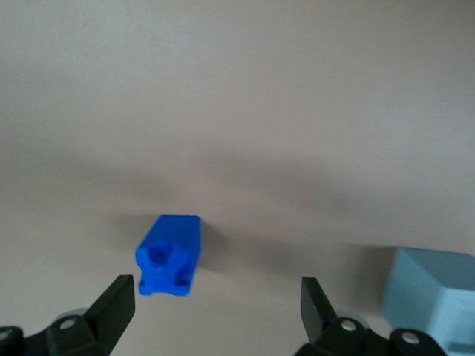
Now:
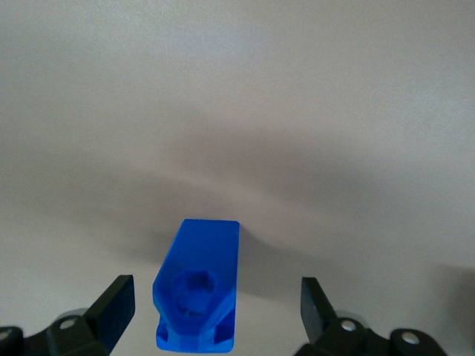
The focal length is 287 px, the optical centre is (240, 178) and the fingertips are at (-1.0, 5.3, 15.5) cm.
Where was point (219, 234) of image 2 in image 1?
[185, 225]
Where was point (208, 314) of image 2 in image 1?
[172, 266]
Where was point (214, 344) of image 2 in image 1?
[175, 287]
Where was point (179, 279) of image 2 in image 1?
[154, 247]
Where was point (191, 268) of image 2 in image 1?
[161, 242]
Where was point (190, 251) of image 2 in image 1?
[162, 233]
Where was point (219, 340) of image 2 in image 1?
[179, 285]
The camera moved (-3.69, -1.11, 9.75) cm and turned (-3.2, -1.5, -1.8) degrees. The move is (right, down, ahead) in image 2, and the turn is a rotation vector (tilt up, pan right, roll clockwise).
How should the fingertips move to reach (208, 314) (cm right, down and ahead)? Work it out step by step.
In image 1: (172, 266)
Lens distortion: small
With the camera's turn undone = (172, 266) rotated by (3.2, 1.5, 1.8) degrees = (178, 246)
Parallax in y = 246 − 314 = -68 px
Pixels from centre = 246 − 178 = 68 px
Depth = (focal length × move down − pixels from centre × move ahead) / parallax = (287 × (-1.11) − 68 × 9.75) / (-68) = (-318.57 − 663) / (-68) = -981.57 / (-68) = 14.4 cm
Right of the camera = (x − centre x) × depth / focal length = (208 − 240) × 14.4 / 287 = -1.6 cm
Down from the camera = (y − centre y) × depth / focal length = (314 − 178) × 14.4 / 287 = 6.8 cm
Offset = (right, down, depth) − fingertips = (-1.6, 6.8, 14.4) − (-1.0, 5.3, 15.5) = (-0.6, 1.5, -1.1) cm
Between the fingers? maybe
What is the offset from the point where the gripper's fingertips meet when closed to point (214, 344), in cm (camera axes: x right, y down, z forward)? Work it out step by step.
In image 1: (175, 287)
Lens distortion: small
With the camera's turn undone = (175, 287) rotated by (3.2, 1.5, 1.8) degrees = (181, 267)
Parallax in y = 267 − 344 = -77 px
Pixels from centre = 267 − 178 = 89 px
Depth = (focal length × move down − pixels from centre × move ahead) / parallax = (287 × (-1.11) − 89 × 9.75) / (-77) = (-318.57 − 867.75) / (-77) = -1186.32 / (-77) = 15.4 cm
Right of the camera ≈ -1.5 cm
Down from the camera ≈ 9.0 cm
Offset = (right, down, depth) − fingertips = (-1.5, 9.0, 15.4) − (-1.0, 5.3, 15.5) = (-0.5, 3.7, -0.1) cm
Between the fingers? no
